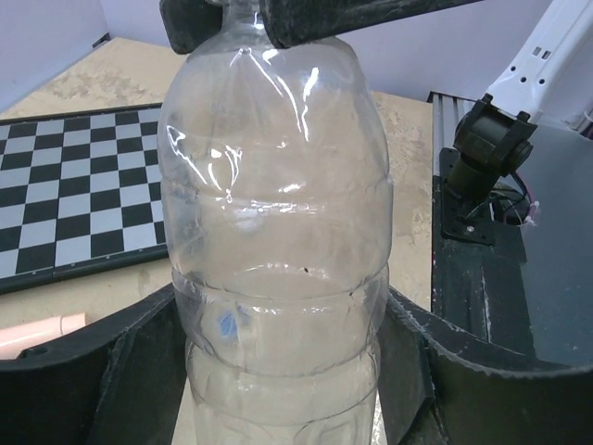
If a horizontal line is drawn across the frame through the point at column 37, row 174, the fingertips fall below it.
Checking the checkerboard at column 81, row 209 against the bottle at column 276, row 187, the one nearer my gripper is the bottle.
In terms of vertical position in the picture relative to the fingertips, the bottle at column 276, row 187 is further up.
